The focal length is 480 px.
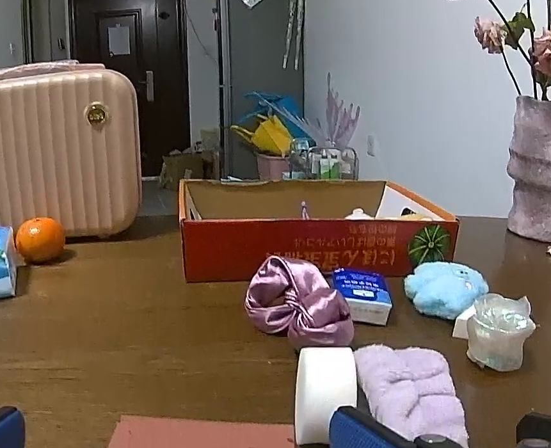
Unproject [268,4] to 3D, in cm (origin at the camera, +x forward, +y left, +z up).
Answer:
(302.8, -1.2, 149.1)

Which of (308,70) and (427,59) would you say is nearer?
(427,59)

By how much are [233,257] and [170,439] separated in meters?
0.29

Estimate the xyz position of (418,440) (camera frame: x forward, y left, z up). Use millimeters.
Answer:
(101, -36, -49)

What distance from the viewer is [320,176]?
2187mm

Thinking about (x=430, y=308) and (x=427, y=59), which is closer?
(x=430, y=308)

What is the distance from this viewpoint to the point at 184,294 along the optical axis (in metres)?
0.48

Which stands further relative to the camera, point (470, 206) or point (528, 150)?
point (470, 206)

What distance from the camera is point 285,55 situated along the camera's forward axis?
3153 mm

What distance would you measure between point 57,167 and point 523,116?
29.40 inches

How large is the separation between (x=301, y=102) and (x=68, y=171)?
2.81m

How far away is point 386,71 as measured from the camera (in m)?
1.92

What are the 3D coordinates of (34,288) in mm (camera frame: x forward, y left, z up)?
(481, 266, -67)

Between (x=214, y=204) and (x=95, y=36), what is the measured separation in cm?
451.3

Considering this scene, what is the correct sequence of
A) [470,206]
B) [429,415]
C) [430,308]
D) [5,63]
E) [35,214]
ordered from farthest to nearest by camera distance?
1. [5,63]
2. [470,206]
3. [35,214]
4. [430,308]
5. [429,415]

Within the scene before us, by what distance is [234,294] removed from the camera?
49.0cm

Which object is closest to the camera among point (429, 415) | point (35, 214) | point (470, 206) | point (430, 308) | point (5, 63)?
point (429, 415)

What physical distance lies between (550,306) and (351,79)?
2017 mm

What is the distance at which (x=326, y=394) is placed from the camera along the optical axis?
0.25 meters

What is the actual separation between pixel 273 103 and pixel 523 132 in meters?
2.20

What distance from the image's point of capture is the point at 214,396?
1.058ft

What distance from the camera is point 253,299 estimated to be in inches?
16.66

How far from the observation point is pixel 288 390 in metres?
0.34
